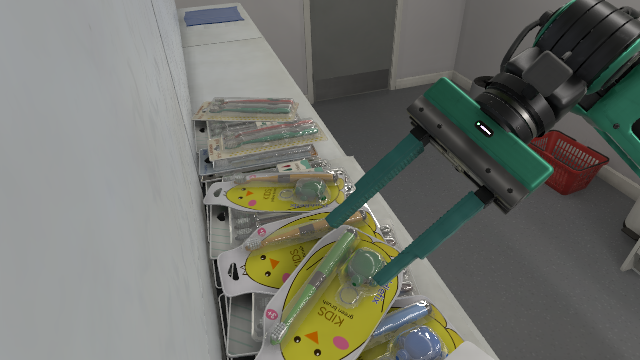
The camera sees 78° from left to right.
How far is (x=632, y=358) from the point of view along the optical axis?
1.69 meters

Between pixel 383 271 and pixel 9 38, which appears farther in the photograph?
pixel 383 271

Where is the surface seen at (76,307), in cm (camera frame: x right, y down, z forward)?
(-6.3, 3.3, 10.2)

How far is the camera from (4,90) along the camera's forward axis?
89 millimetres

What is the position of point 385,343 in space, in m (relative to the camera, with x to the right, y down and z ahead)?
(0.069, 0.173, 0.418)

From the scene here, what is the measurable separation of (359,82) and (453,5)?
3.563ft

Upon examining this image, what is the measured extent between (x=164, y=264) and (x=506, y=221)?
247.9cm

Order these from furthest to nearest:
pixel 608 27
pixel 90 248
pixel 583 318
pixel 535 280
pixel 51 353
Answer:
pixel 535 280 > pixel 583 318 > pixel 608 27 > pixel 90 248 > pixel 51 353

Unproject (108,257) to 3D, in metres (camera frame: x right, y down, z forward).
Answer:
(-0.072, 0.026, 0.135)

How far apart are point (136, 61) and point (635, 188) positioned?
304.2 cm

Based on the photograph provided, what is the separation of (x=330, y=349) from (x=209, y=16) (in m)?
1.70

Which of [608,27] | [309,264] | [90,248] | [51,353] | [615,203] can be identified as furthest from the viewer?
[615,203]

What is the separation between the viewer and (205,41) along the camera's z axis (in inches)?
58.45

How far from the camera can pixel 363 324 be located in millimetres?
415

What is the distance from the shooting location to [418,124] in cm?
39.1

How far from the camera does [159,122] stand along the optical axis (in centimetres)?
34.6

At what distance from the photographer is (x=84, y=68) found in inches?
6.12

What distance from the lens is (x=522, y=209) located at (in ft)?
8.07

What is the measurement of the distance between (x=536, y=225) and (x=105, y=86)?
2.59 meters

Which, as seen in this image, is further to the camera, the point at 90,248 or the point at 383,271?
the point at 383,271

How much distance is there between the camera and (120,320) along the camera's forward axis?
133 millimetres

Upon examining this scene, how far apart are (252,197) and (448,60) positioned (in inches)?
149.75

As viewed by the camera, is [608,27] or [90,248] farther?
[608,27]
